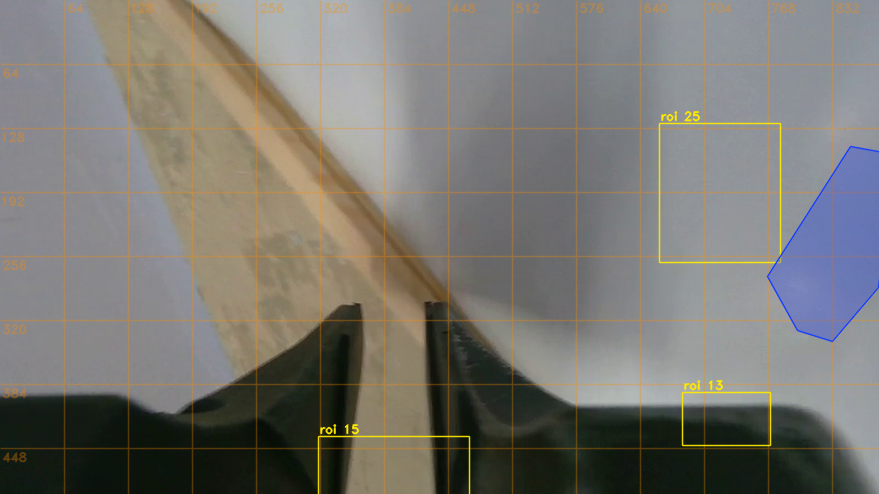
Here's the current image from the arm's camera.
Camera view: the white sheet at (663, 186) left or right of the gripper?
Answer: Right
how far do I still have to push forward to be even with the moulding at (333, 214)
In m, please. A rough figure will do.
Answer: About 0.04 metres
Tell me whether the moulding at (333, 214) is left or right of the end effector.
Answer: Left
